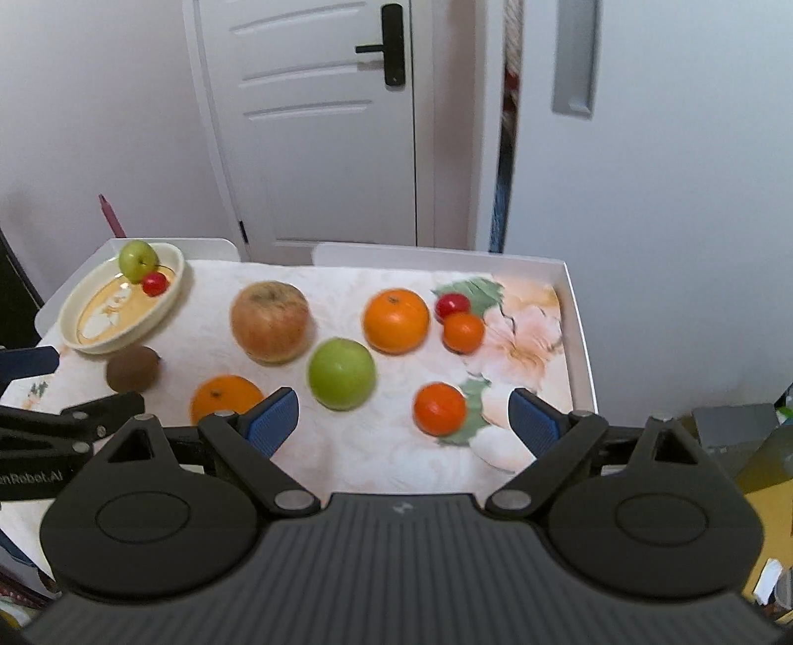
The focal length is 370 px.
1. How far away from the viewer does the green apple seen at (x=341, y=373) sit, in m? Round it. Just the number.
0.27
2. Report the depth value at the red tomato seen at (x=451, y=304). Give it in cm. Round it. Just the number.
34
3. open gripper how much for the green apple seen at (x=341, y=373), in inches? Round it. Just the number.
2
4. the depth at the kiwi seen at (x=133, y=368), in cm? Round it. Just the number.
28
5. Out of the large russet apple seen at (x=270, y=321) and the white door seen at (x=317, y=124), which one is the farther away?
white door
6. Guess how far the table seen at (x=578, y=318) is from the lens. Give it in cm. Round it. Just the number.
30
